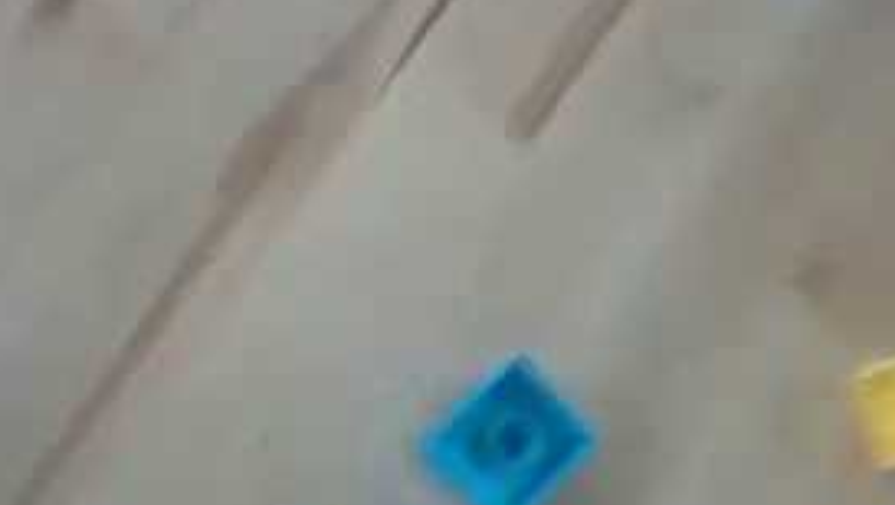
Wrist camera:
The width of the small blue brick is 3.6 cm.
